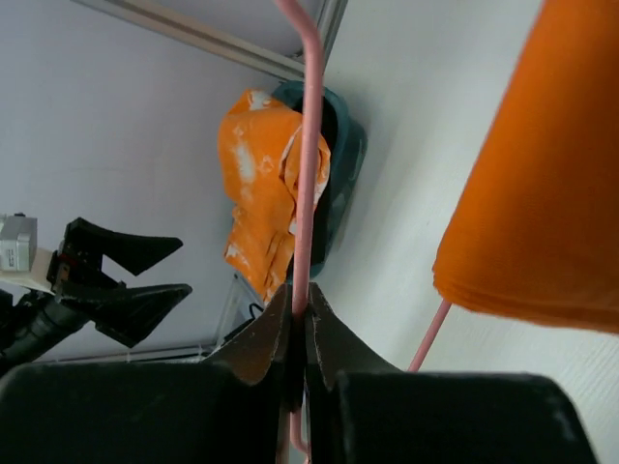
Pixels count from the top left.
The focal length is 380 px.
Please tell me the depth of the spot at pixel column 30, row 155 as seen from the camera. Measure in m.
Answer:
0.600 metres
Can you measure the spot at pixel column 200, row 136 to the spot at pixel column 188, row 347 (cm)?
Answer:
54.3 centimetres
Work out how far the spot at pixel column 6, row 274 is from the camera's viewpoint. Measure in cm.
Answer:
34.4 centimetres
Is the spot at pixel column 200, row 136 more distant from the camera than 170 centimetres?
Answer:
no
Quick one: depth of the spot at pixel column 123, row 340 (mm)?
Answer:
396 millimetres
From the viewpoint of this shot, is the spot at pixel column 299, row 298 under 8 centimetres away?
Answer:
no
